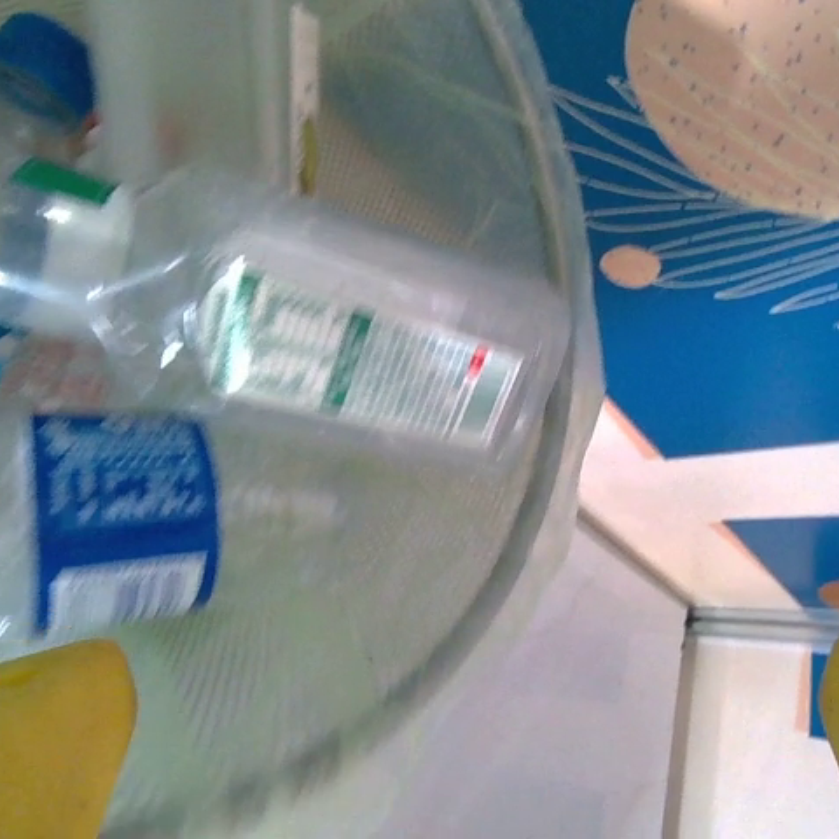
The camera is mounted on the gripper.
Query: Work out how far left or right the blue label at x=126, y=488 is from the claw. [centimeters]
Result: 8.4 to the left
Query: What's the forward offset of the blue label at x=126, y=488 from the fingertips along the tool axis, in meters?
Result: 0.072
